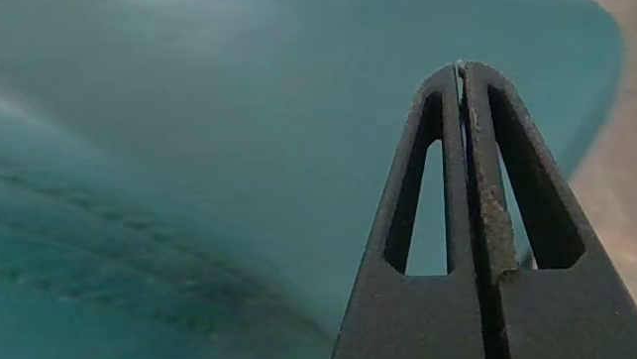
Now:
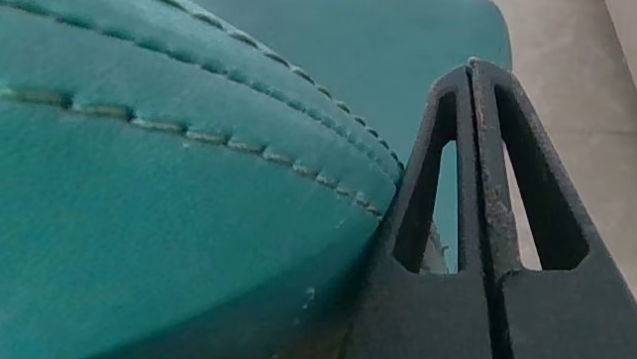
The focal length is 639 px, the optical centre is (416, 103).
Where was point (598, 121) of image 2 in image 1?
out of view
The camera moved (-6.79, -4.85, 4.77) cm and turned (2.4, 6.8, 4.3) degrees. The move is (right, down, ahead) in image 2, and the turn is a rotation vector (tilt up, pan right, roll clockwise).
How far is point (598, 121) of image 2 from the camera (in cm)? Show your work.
Same point in image 1: out of view, so can't triangulate
Depth by eye ≈ 138.9 cm
